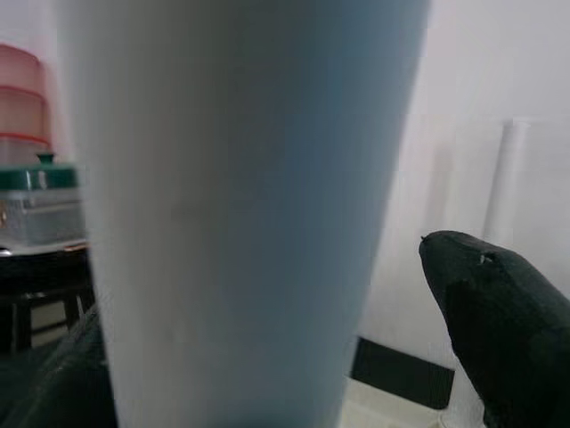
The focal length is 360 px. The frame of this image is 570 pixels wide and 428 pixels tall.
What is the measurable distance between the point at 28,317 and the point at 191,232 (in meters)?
1.069

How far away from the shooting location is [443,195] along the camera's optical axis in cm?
59.0

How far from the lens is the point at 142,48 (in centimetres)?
5.2

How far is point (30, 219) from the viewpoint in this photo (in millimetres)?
849

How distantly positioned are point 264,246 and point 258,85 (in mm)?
23

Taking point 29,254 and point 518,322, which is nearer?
point 518,322

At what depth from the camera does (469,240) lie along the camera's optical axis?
0.271ft

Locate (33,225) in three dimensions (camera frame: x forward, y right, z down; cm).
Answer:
(85.3, -59.8, 1.4)

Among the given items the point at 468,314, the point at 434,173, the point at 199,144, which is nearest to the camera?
the point at 199,144

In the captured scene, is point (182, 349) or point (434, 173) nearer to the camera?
point (182, 349)

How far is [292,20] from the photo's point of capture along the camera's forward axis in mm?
52

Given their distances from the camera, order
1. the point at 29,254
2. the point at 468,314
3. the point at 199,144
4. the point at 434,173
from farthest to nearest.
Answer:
1. the point at 29,254
2. the point at 434,173
3. the point at 468,314
4. the point at 199,144

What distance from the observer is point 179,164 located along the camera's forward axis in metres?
0.051

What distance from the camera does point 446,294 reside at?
0.080 meters

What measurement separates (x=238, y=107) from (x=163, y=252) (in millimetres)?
23

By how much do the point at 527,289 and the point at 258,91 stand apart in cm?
5.6

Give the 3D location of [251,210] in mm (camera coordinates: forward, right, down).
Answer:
(53, -5, -1)

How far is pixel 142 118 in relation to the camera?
51 mm

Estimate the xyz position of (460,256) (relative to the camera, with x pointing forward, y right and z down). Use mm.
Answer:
(78, 37, 8)

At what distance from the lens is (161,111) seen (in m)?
0.050

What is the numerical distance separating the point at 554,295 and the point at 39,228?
3.350ft

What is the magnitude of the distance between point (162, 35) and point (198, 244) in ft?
0.146
